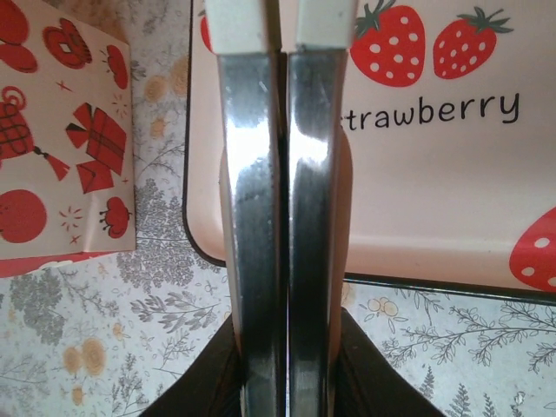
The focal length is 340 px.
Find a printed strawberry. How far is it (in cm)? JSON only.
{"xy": [466, 43], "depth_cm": 19.5}
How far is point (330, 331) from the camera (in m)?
0.068
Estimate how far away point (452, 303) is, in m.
0.197
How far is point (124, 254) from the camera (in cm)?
33.8
